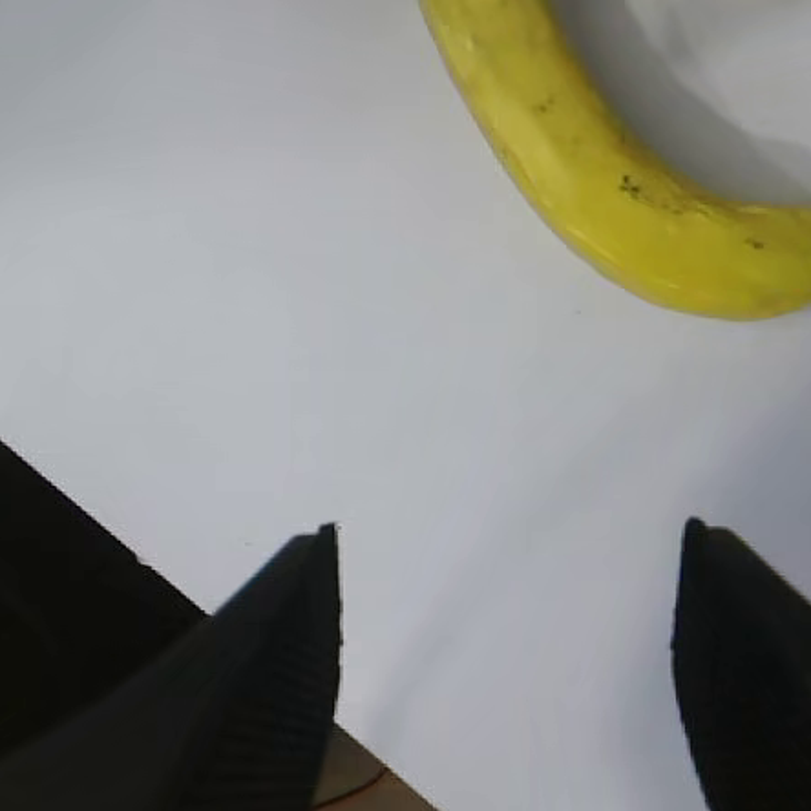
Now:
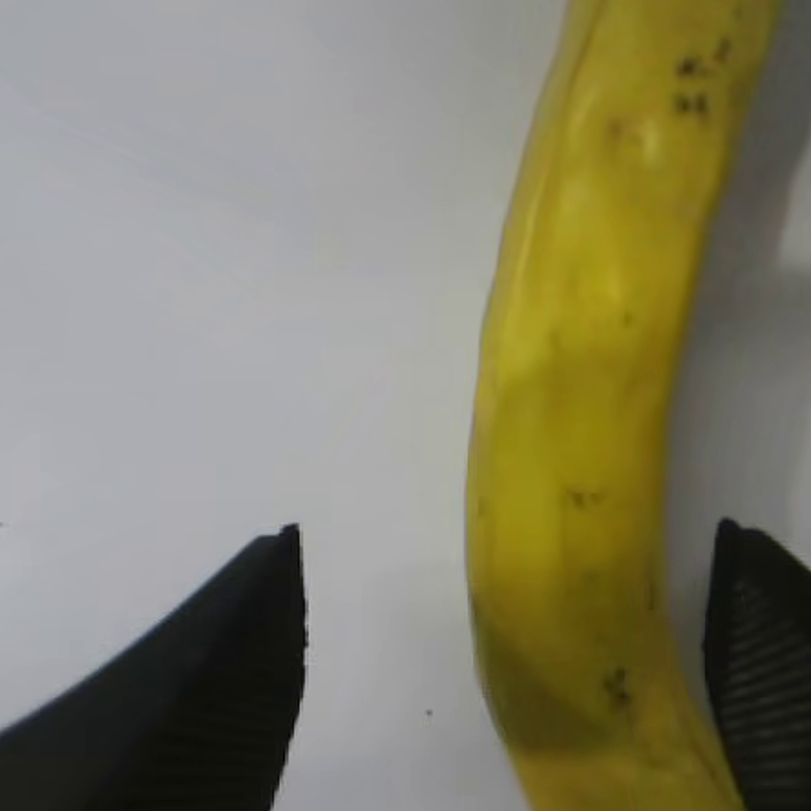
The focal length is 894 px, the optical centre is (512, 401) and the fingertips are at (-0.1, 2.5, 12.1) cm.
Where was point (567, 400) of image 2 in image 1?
[503, 64]
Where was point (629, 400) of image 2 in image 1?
[533, 44]
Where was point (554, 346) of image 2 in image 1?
[478, 44]
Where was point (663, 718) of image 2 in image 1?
[669, 188]
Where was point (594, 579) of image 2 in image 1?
[579, 141]
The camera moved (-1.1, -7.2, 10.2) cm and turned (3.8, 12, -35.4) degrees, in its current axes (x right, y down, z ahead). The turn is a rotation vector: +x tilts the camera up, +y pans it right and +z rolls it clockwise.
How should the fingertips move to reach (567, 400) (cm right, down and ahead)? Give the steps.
Same point in image 1: (503, 64)
Lens distortion: small
With the camera's turn undone = (503, 64) rotated by (-3.8, -12, 35.4) degrees = (505, 127)
Disparity in y = 127 − 400 = -273 px
Pixels from centre = 127 − 401 = -274 px
Depth = (focal length × move down − pixels from centre × move ahead) / disparity = (894 × (-7.2) − (-274) × 10.2) / (-273) = (-6436.8 − (-2794.8)) / (-273) = -3642 / (-273) = 13.3 cm
Right of the camera = (x − centre x) × depth / focal length = (567 − 512) × 13.3 / 894 = 0.8 cm
Down from the camera = (y − centre y) × depth / focal length = (400 − 401) × 13.3 / 894 = 0.0 cm
Offset = (right, down, depth) − fingertips = (0.8, 0.0, 13.3) − (-0.1, 2.5, 12.1) = (0.9, -2.5, 1.2) cm
Would closing now pinch that exact spot? no
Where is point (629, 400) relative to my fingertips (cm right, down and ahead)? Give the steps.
Same point in image 1: (533, 44)
Lens distortion: small
With the camera's turn undone = (533, 44) rotated by (-3.8, -12, 35.4) degrees = (539, 130)
Disparity in y = 130 − 400 = -270 px
Pixels from centre = 130 − 401 = -271 px
Depth = (focal length × move down − pixels from centre × move ahead) / disparity = (894 × (-7.2) − (-271) × 10.2) / (-270) = (-6436.8 − (-2764.2)) / (-270) = -3672.6 / (-270) = 13.6 cm
Right of the camera = (x − centre x) × depth / focal length = (629 − 512) × 13.6 / 894 = 1.8 cm
Down from the camera = (y − centre y) × depth / focal length = (400 − 401) × 13.6 / 894 = 0.0 cm
Offset = (right, down, depth) − fingertips = (1.8, 0.0, 13.6) − (-0.1, 2.5, 12.1) = (1.9, -2.5, 1.5) cm
Would closing now pinch that exact spot? no
